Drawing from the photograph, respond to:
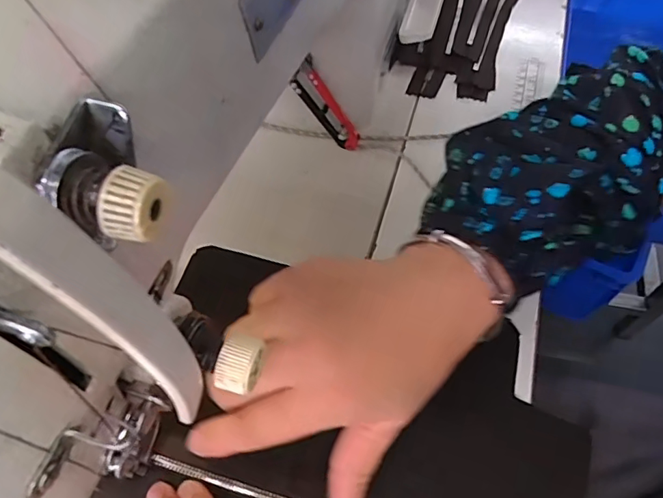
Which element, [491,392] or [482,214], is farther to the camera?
[491,392]

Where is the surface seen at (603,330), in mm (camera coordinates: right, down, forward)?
(569, 171, 1065)

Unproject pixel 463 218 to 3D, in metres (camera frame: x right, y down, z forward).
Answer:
(0.068, -0.016, 0.261)

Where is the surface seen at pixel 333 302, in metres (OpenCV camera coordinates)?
(0.001, 0.025, 0.235)

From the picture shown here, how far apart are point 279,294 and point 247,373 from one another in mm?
79

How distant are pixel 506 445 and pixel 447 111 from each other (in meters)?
0.26

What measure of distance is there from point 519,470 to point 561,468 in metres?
0.03

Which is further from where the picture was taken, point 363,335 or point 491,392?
point 491,392

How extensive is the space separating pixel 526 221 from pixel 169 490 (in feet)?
0.74

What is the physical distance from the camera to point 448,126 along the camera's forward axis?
1.323ft

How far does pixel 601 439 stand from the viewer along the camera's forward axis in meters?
0.42

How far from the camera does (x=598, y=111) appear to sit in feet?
0.97

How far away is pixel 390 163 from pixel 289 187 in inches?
3.13

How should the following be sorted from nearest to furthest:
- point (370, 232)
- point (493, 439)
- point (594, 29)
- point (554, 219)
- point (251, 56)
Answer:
1. point (251, 56)
2. point (554, 219)
3. point (493, 439)
4. point (370, 232)
5. point (594, 29)

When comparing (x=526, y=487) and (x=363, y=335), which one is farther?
(x=526, y=487)

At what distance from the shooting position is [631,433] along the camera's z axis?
0.43m

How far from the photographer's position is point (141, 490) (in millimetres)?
266

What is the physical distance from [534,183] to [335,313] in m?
0.12

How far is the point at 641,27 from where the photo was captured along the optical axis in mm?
902

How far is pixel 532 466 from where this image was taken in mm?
277

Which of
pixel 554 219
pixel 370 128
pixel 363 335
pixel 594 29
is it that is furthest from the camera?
pixel 594 29

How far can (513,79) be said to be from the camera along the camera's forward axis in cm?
43.3

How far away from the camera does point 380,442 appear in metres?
0.24
